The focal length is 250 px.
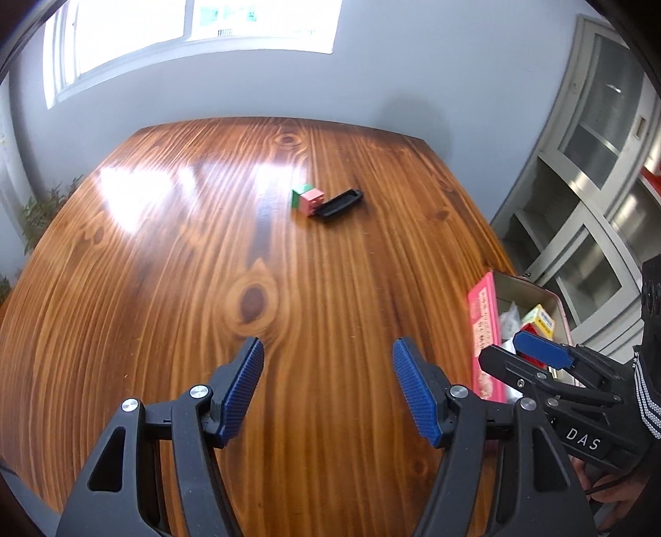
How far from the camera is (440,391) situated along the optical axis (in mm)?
76

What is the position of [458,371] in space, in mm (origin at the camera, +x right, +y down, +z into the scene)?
(157, 114, 259)

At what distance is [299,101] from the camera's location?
2.224ft

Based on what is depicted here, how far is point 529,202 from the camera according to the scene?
0.980 m

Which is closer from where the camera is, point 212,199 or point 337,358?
point 337,358

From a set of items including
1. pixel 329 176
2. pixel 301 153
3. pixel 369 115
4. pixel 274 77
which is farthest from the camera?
pixel 369 115

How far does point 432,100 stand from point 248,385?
953mm

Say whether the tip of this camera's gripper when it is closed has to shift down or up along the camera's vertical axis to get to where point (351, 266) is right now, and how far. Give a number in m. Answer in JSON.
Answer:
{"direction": "up", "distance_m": 0.048}

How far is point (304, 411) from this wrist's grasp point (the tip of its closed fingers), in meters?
0.128

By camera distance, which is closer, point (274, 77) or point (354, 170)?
point (354, 170)

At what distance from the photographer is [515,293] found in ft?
1.042

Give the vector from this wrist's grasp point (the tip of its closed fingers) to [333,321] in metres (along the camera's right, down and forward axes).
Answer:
(0.008, 0.015, 0.149)

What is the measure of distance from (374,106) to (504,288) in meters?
0.706

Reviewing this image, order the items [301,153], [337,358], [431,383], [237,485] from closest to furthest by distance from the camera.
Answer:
[431,383], [237,485], [337,358], [301,153]

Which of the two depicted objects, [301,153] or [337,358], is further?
[301,153]

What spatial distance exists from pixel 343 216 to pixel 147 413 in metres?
0.370

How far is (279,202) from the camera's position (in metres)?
0.391

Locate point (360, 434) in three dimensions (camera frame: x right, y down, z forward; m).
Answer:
(0.032, 0.151, 0.208)

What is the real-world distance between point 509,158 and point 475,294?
37.83 inches

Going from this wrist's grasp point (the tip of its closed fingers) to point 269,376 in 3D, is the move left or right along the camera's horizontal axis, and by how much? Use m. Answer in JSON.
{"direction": "left", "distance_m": 0.056}

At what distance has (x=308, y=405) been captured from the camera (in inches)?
8.65

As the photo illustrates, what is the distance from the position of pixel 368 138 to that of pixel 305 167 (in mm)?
280

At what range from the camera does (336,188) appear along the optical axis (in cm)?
43.9

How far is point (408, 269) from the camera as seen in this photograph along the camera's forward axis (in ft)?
1.131

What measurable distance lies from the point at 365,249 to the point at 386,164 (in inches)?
11.80

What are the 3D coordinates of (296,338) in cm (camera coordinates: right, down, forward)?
(-3.2, 6.6, 26.0)

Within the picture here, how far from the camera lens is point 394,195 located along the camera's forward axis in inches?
18.05
